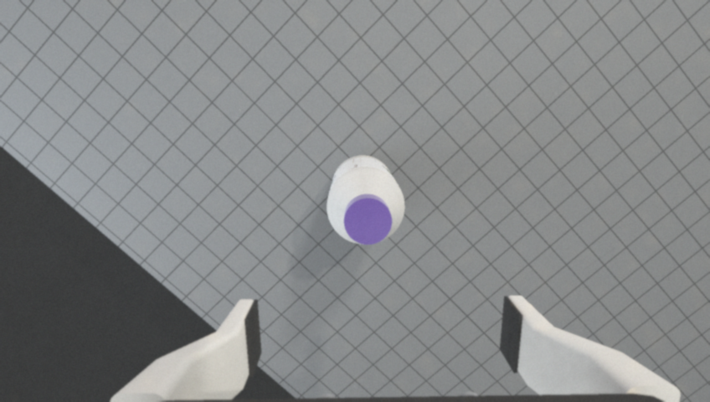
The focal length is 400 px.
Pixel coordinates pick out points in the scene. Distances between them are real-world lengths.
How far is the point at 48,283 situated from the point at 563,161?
1289 millimetres

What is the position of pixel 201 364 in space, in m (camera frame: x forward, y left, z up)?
(0.121, 0.046, -0.049)

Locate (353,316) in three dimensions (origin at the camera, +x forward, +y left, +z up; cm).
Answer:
(39.6, 0.1, -11.4)

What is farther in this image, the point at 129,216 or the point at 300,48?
the point at 129,216

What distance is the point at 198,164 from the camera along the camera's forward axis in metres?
0.361

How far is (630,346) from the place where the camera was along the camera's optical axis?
0.406 meters

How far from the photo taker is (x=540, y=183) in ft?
1.206

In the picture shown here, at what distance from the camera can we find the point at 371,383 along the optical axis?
412 millimetres

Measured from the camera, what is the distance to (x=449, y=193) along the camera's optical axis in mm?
369

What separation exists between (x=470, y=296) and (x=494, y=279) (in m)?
0.029

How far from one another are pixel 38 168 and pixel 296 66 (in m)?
0.250

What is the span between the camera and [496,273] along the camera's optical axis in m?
0.387

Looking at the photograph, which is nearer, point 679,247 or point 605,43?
point 605,43

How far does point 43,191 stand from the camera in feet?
3.413

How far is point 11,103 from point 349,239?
1.051 ft

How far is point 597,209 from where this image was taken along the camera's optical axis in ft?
1.226
